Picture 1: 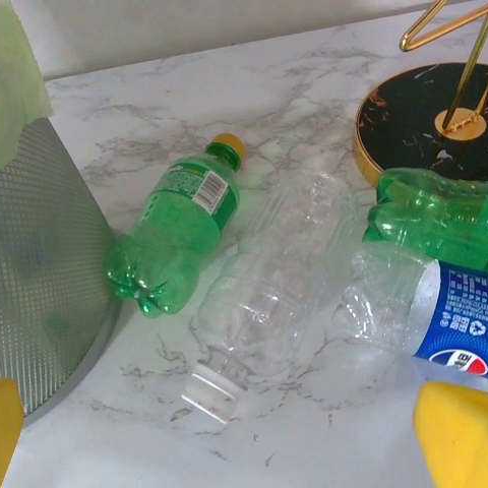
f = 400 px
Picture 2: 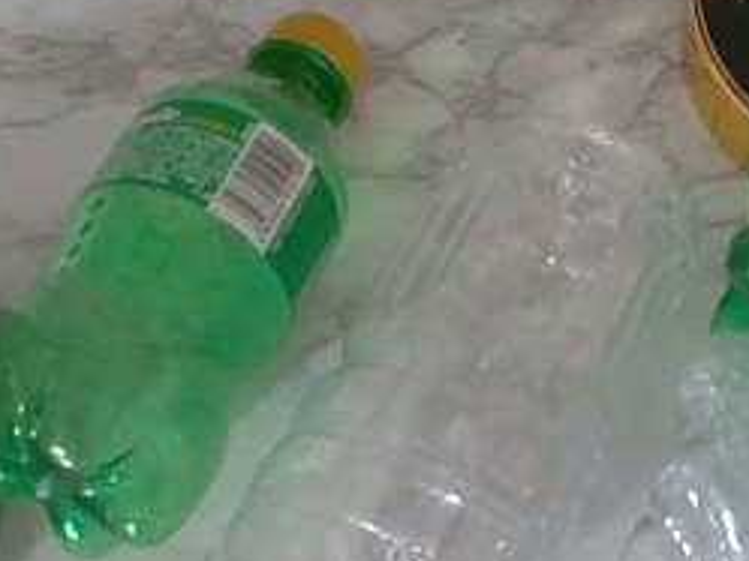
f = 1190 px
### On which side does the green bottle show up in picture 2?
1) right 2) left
2

